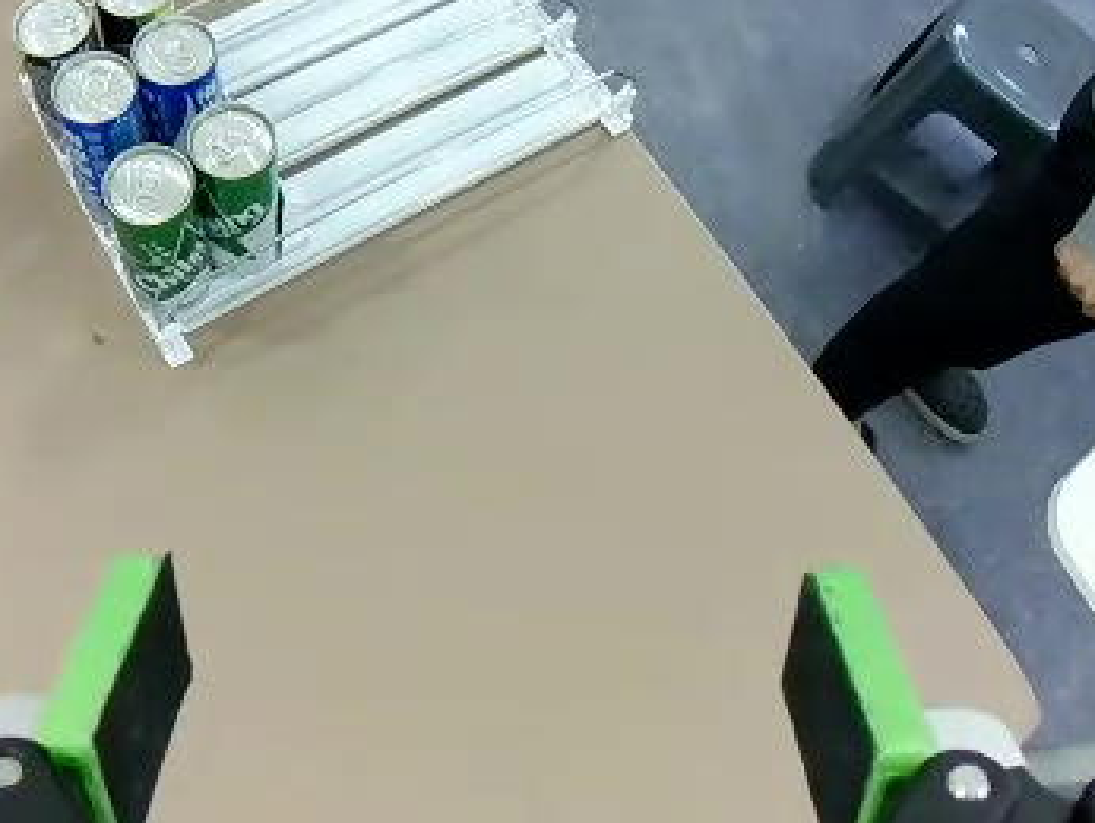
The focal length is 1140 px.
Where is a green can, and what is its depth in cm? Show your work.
Pixel: (232, 147)
Opposite edges: (198, 188), (276, 175)
Size in pixels = sqrt((276 - 198)**2 + (188 - 175)**2) = 79 px
Physical size ~ 4.7 cm
Depth = focal length * physical size / size in pixels = 1140 * 4.7 / 79 = 67.8 cm
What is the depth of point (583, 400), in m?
0.746
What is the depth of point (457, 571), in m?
0.688
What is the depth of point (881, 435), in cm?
173.9
